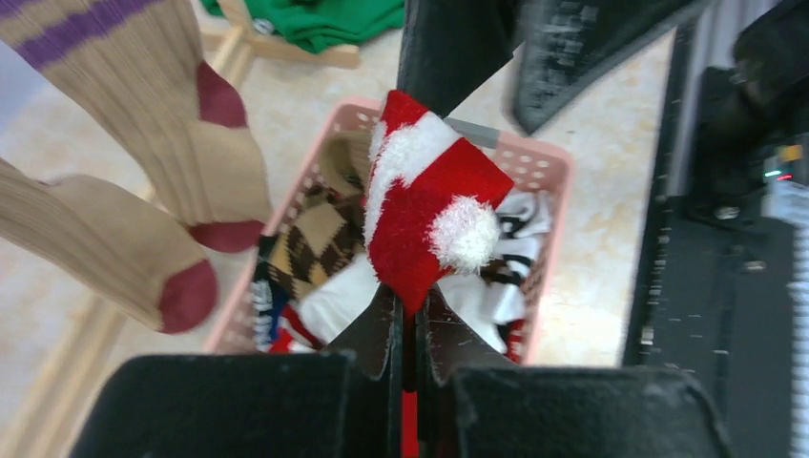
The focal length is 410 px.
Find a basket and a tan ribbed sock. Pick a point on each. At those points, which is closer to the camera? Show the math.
Basket: at (537, 164), depth ≈ 34.4 cm
Tan ribbed sock: at (119, 243), depth ≈ 26.0 cm
Depths: 26.0 < 34.4
Closer: tan ribbed sock
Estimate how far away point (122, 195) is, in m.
0.267
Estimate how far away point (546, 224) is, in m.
0.308
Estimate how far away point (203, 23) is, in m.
0.534
